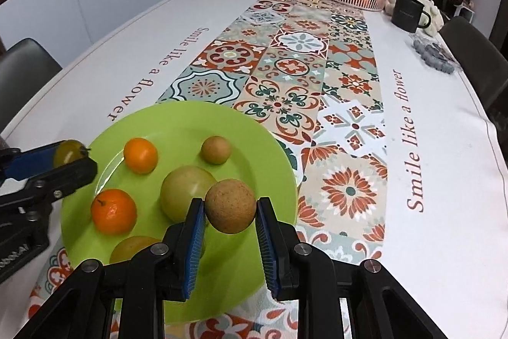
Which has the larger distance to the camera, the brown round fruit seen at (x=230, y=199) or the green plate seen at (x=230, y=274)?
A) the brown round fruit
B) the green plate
B
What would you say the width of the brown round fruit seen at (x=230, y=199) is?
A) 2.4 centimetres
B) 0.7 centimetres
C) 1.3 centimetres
A
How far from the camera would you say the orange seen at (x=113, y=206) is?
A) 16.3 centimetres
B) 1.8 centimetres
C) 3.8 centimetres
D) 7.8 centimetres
A
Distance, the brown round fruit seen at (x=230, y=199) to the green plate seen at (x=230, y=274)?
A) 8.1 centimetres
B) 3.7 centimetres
A
